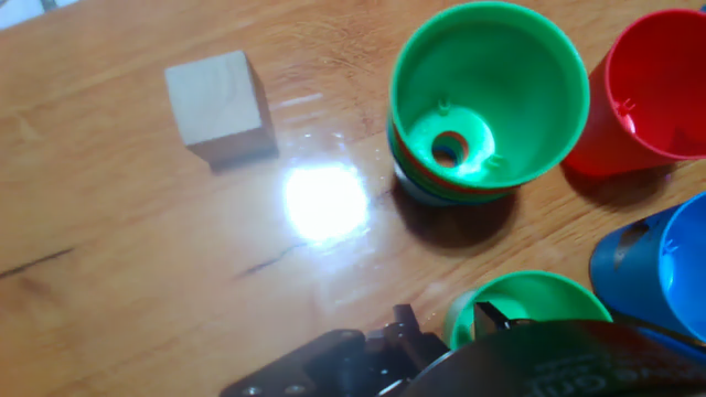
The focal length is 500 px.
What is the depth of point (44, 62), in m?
0.346
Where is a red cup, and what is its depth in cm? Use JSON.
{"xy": [645, 125], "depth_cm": 32.4}
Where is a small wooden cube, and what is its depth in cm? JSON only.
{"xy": [216, 93], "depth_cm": 28.8}
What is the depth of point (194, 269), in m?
0.324
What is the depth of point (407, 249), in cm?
32.5
